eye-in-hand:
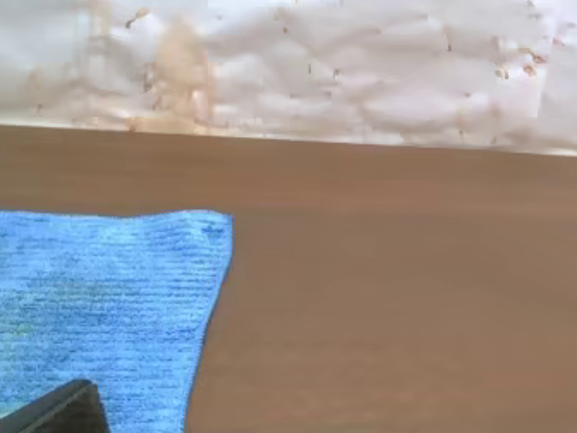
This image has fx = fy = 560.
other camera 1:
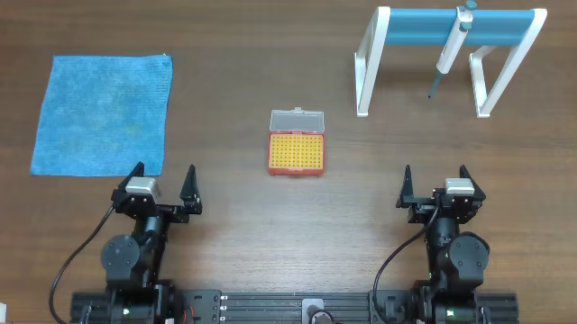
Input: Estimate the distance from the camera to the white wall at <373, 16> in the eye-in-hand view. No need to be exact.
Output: 554 millimeters
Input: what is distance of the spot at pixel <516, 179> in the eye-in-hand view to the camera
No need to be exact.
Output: 551 millimeters
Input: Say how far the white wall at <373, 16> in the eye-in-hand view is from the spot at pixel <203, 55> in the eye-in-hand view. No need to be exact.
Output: 176 millimeters
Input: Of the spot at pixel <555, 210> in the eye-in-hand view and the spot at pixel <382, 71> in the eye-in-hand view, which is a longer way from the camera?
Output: the spot at pixel <382, 71> in the eye-in-hand view
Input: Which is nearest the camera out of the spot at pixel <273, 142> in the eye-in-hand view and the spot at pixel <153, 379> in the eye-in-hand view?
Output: the spot at pixel <153, 379> in the eye-in-hand view
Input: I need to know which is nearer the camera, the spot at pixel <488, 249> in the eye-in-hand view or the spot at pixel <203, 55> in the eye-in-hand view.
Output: the spot at pixel <488, 249> in the eye-in-hand view
